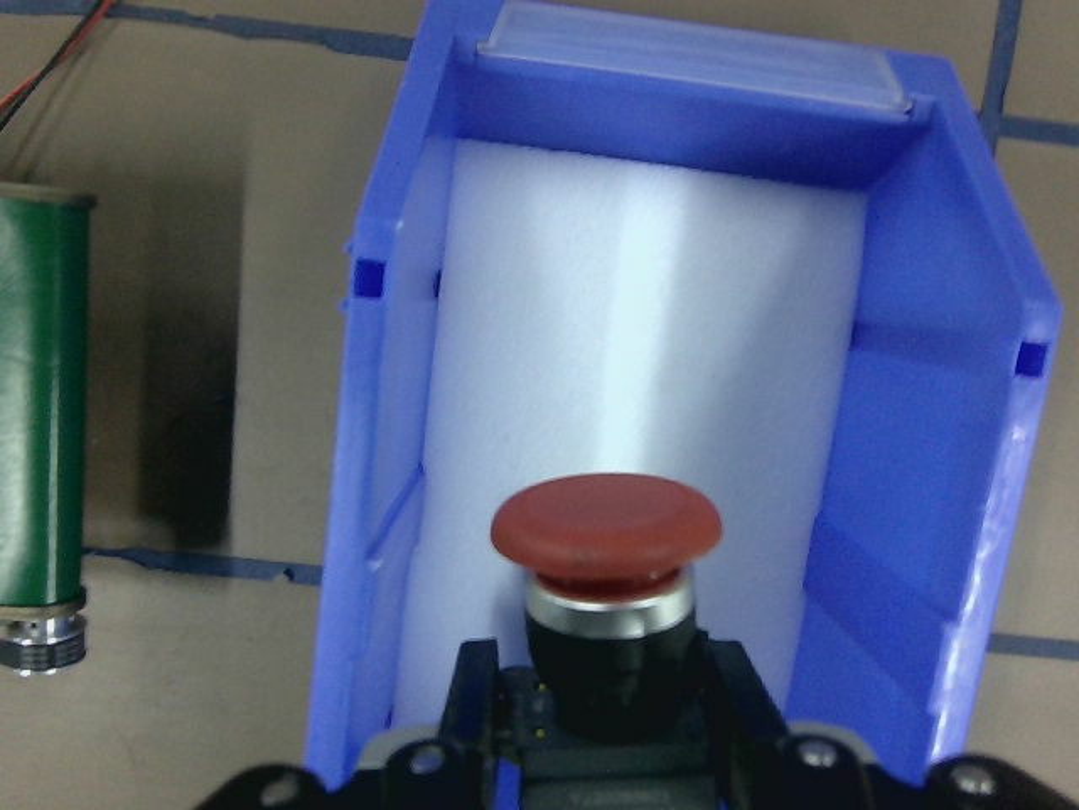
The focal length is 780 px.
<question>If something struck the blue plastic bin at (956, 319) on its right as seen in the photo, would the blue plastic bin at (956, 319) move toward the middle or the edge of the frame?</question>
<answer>the middle</answer>
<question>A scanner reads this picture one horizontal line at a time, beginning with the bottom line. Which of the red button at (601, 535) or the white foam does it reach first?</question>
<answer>the red button</answer>
